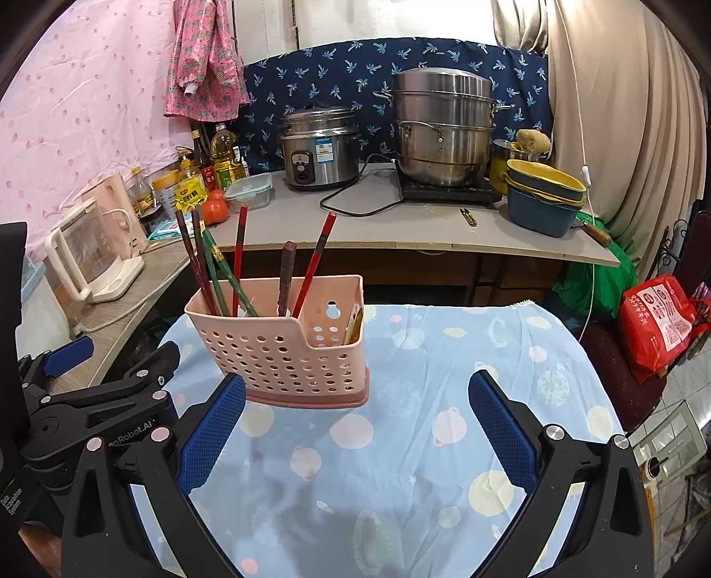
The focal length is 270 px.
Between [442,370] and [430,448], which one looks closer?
[430,448]

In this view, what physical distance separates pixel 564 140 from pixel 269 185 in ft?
3.28

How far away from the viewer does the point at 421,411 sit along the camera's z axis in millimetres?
296

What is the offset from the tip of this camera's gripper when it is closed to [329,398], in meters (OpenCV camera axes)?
(-0.034, 0.079, 0.178)

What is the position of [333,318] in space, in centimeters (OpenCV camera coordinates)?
(-2.7, 2.2, 30.7)

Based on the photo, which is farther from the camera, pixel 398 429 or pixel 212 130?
pixel 212 130

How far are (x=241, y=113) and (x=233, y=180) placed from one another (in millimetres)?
362

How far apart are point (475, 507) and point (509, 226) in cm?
60.1

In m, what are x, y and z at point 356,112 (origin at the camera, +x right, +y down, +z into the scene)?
(-0.003, -0.698, 0.860)

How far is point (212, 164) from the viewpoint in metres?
0.83

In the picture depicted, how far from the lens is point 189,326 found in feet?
1.39

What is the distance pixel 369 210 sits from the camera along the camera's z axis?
2.207ft

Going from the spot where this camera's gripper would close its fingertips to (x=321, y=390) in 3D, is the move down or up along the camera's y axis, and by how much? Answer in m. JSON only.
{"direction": "down", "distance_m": 0.067}

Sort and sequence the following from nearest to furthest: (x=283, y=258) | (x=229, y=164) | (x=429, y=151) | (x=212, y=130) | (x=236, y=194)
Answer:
(x=283, y=258) < (x=429, y=151) < (x=236, y=194) < (x=229, y=164) < (x=212, y=130)

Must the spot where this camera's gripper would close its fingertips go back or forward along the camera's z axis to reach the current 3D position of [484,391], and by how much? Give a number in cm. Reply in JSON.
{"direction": "back", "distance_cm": 3.9}

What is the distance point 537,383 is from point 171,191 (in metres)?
1.02

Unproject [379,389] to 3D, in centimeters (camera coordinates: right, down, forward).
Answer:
(2.7, 11.1, 32.6)

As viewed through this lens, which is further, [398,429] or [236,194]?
[236,194]

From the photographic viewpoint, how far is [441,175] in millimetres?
645

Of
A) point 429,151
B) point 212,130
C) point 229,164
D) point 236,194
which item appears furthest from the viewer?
point 212,130

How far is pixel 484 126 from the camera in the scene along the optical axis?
0.55 m

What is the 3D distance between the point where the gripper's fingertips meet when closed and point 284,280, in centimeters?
9.6

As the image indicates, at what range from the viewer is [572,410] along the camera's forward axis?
0.807 ft

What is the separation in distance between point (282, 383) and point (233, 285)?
0.12 metres

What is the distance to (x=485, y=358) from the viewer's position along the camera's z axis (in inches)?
13.01

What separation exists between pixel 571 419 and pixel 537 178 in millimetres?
491

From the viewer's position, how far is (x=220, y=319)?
0.779 feet
